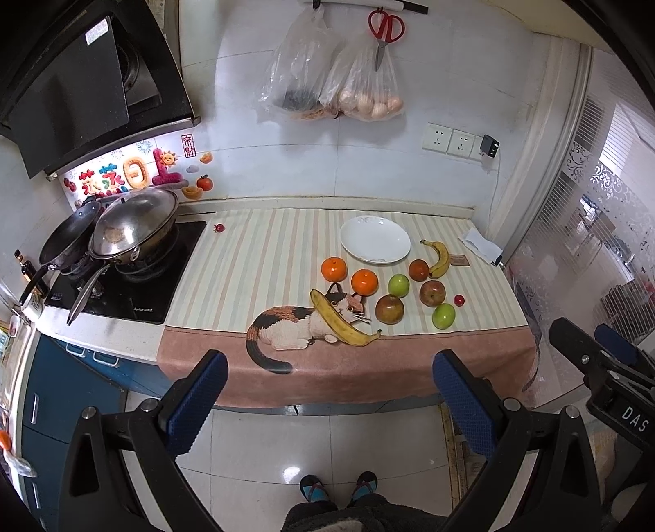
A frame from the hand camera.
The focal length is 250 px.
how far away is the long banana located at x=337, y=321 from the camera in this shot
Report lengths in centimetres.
51.5 cm.

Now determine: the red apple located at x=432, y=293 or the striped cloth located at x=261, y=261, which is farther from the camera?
The striped cloth.

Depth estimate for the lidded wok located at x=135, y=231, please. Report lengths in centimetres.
48.4 cm.

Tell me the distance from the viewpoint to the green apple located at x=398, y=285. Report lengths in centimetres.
57.4 cm.

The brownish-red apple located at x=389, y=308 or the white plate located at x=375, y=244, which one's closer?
The brownish-red apple.

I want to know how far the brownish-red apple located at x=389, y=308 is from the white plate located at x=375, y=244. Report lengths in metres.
0.254 m.

